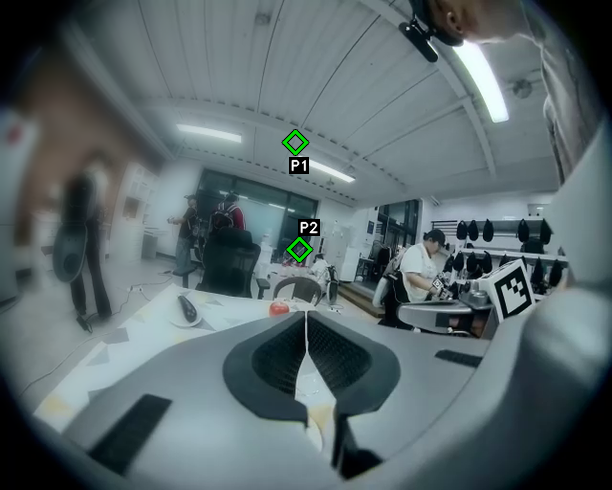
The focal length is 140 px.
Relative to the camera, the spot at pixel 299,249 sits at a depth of 14.3 feet.
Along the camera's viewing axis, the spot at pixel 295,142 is 7.9 feet out.
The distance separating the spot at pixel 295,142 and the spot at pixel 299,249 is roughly 9.4 feet.
